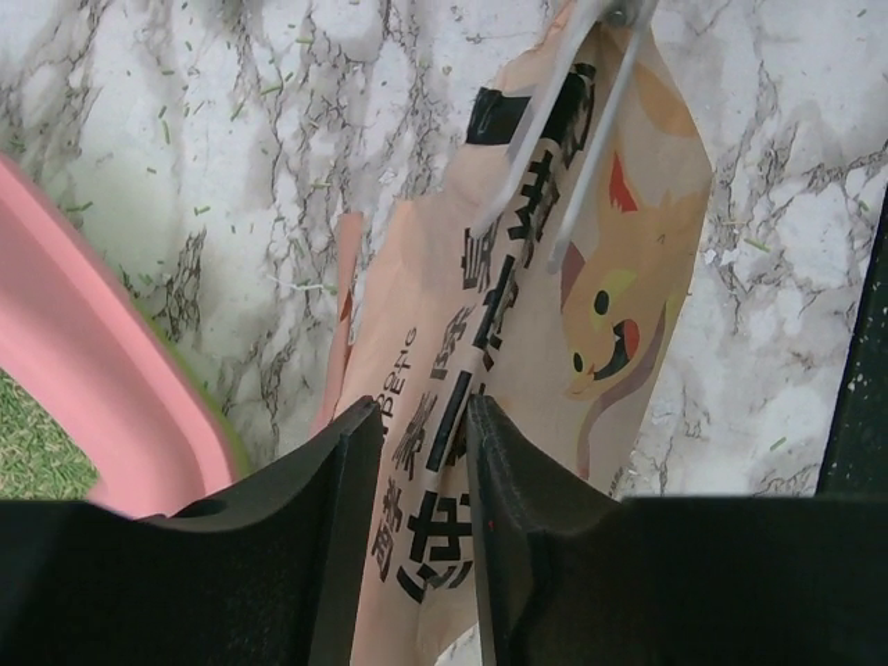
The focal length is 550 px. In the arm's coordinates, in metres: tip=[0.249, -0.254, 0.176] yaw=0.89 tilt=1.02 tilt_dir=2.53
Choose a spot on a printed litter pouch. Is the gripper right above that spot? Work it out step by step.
Printed litter pouch: at (466, 315)
Going straight down, the gripper lands at: (422, 407)
Offset right in the image ≈ 0.013 m
Offset up in the image ≈ 0.026 m
Image right, in the arm's axes = (cos(yaw), sin(yaw)) = (cos(0.89), sin(0.89)) = (0.629, 0.777)
Image up, in the arm's axes = (-sin(yaw), cos(yaw)) = (-0.777, 0.629)
Move = offset right × image right + offset up × image up = 0.013 × (0.629, 0.777) + 0.026 × (-0.777, 0.629) = (-0.012, 0.026) m
New position = tip + move = (0.249, -0.254) + (-0.012, 0.026) = (0.237, -0.228) m
Length of the move = √((-0.012)² + 0.026²) = 0.029 m
Lined up (within 0.02 m)? 0.029 ≥ 0.02, so no
